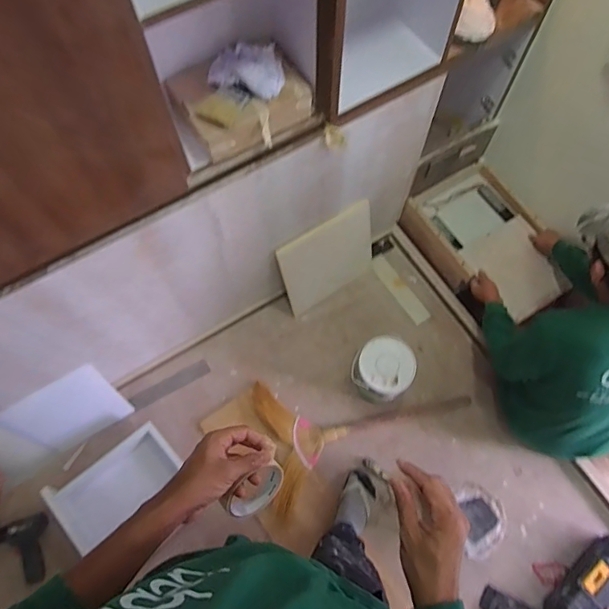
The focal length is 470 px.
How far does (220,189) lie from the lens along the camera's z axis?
107.1cm

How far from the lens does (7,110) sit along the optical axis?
2.358 ft

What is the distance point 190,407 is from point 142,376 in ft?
0.62

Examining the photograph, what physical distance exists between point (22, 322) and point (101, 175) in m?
0.42

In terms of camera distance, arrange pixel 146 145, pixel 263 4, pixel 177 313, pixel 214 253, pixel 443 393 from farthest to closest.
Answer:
pixel 443 393, pixel 177 313, pixel 214 253, pixel 263 4, pixel 146 145

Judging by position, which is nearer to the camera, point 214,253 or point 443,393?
point 214,253

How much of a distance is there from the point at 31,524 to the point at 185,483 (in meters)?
1.16

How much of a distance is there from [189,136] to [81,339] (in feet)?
2.07

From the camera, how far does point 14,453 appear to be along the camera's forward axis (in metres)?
1.34

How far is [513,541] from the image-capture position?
4.541 ft

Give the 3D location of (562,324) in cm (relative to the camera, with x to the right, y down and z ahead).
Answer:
(61.7, 4.7, 111.5)

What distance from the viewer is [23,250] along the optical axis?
949 mm

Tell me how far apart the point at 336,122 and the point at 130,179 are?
0.49 meters

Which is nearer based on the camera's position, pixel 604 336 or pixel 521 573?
pixel 604 336

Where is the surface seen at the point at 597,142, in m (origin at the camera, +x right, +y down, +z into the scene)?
(0.825, -0.456, 1.315)

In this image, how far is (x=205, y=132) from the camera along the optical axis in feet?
3.23

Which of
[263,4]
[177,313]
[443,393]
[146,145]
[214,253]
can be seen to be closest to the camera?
[146,145]

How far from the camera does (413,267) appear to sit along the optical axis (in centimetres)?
176.7

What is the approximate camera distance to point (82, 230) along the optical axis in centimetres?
98.1

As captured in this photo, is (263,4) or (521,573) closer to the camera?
(263,4)

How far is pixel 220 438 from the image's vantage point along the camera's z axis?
1.901ft

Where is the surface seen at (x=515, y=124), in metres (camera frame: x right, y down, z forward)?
(0.698, -0.597, 1.545)

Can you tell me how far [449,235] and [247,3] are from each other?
1.01 meters
